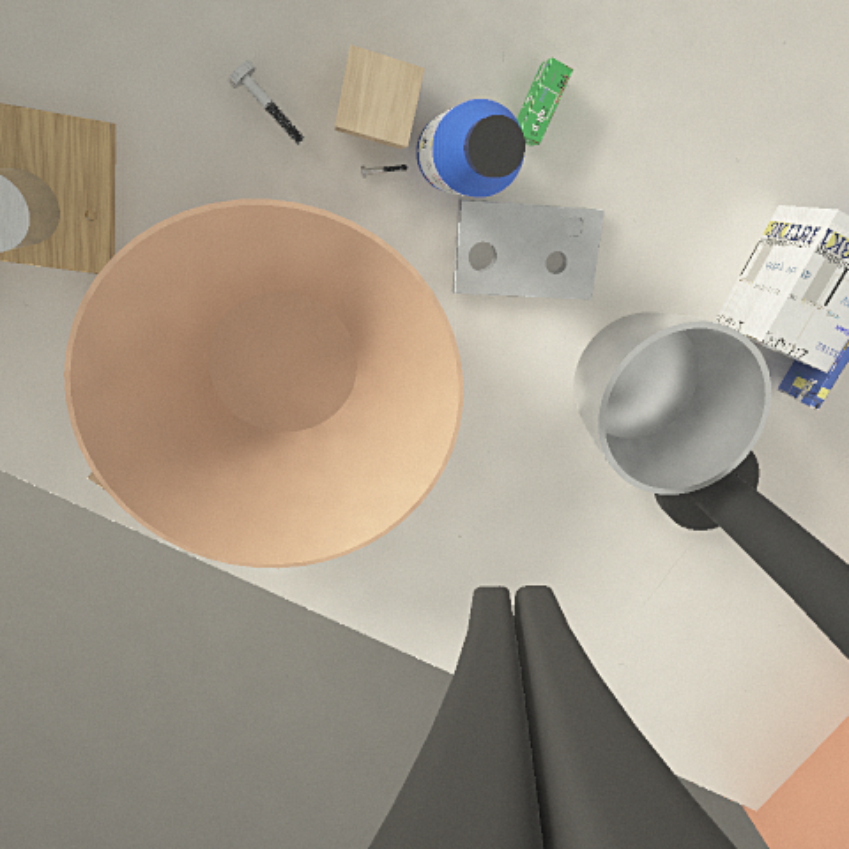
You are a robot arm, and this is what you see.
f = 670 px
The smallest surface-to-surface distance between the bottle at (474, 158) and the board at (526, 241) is 0.005 meters.
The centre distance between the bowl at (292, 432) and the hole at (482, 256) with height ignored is 0.167 meters.
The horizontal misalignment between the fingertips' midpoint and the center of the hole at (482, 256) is 0.079 meters.
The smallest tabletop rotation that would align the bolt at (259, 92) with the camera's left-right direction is 48 degrees.
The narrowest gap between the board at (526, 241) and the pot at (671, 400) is 0.027 meters.
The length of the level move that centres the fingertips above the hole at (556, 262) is 0.135 meters.
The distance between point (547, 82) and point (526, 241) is 0.104 meters.
